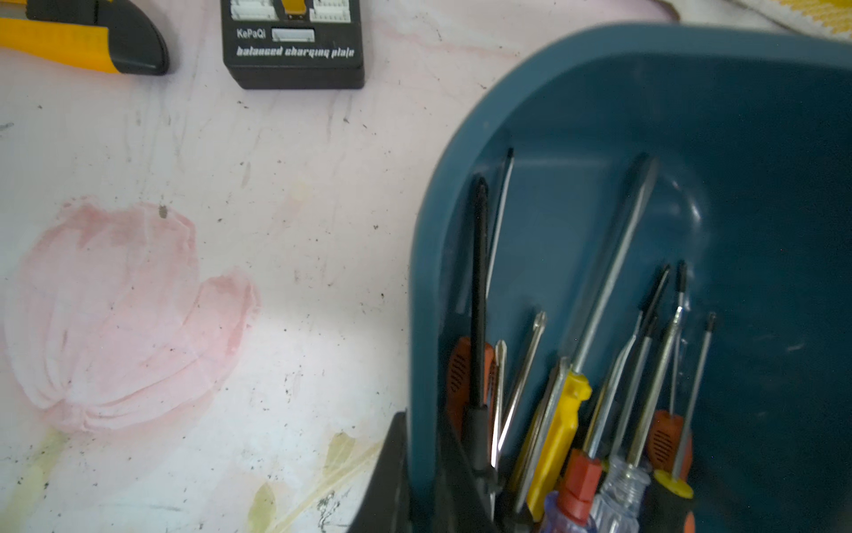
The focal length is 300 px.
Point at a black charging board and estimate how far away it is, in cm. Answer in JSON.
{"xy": [297, 50], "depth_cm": 15.2}
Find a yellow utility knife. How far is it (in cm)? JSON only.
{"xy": [102, 36], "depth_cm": 14.3}
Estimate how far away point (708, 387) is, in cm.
15.1
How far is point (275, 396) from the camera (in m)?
0.16
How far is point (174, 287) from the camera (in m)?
0.15
